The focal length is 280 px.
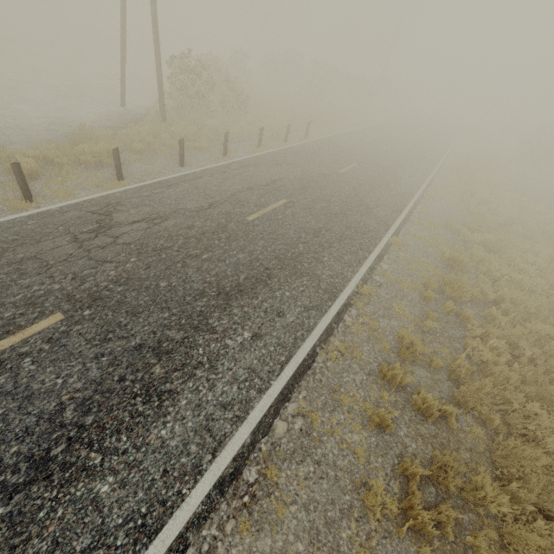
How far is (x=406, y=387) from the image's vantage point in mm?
5465

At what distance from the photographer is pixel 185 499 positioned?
3.41 meters

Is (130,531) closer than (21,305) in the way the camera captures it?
Yes

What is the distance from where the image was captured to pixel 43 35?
103 ft

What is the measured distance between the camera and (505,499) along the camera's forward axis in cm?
417

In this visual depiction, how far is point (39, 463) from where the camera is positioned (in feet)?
10.9

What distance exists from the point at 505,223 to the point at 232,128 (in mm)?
14835

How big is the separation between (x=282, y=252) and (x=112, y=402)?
5023mm

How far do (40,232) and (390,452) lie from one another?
835 centimetres

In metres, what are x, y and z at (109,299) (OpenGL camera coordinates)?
(-3.16, -0.42, -5.22)

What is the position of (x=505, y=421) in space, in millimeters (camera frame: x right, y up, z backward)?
(4522, -2875, -5492)

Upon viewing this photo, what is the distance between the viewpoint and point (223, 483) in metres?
3.66

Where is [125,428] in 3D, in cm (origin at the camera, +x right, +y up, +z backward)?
(-206, -206, -378)

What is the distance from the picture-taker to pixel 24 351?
4.19 metres

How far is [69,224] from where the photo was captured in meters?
6.66

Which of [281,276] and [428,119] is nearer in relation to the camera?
[281,276]

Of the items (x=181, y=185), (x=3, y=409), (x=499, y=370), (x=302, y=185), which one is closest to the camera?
(x=3, y=409)

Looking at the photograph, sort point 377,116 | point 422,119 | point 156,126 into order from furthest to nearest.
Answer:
point 422,119, point 377,116, point 156,126

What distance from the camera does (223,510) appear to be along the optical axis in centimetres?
351

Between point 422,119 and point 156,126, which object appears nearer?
point 156,126
